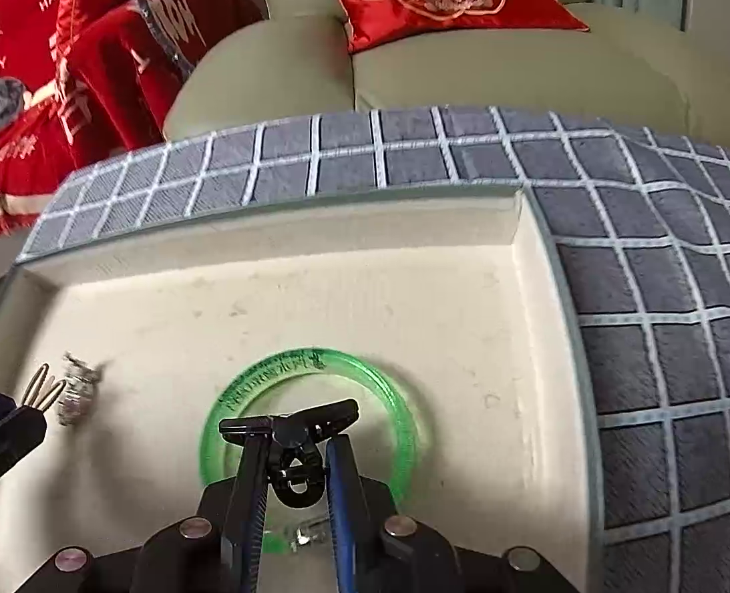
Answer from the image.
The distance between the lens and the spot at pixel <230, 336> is 17.0 cm.
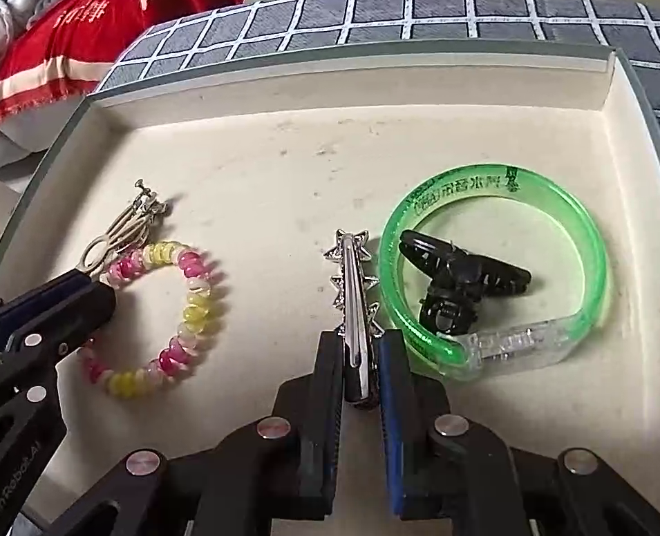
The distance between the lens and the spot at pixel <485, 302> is 13.1 cm.
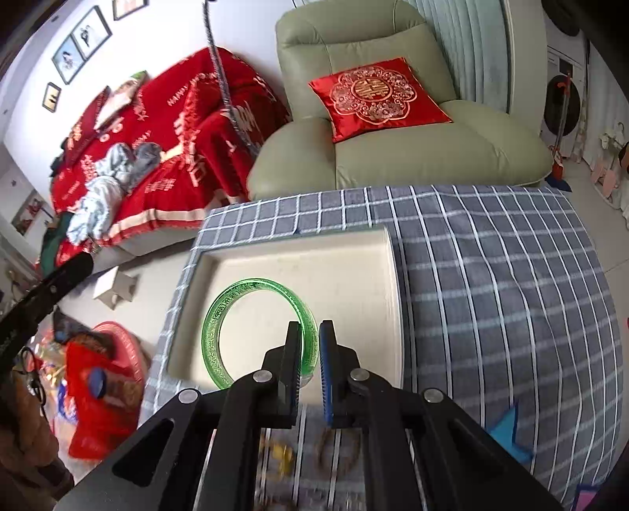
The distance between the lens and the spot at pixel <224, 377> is 12.5 cm.
